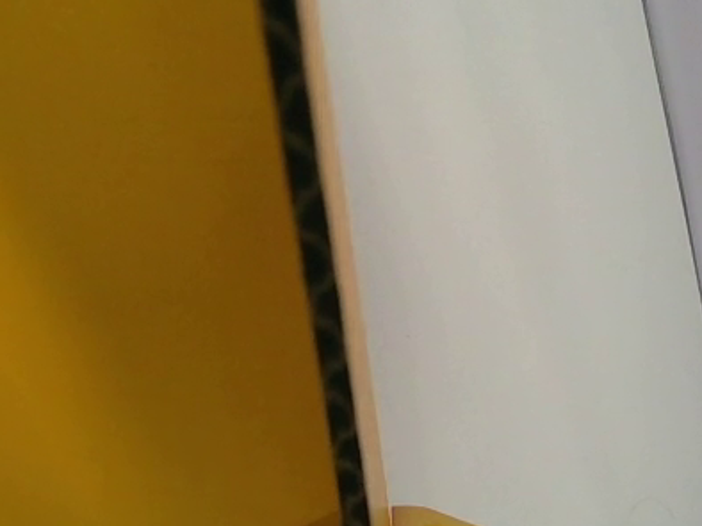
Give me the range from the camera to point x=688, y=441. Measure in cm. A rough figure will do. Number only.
50
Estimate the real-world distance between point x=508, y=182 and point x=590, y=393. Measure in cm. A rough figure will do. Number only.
14
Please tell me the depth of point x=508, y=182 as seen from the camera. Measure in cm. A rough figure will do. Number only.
33
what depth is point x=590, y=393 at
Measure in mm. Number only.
387
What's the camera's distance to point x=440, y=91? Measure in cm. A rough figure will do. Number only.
29
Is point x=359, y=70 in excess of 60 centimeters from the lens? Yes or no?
no
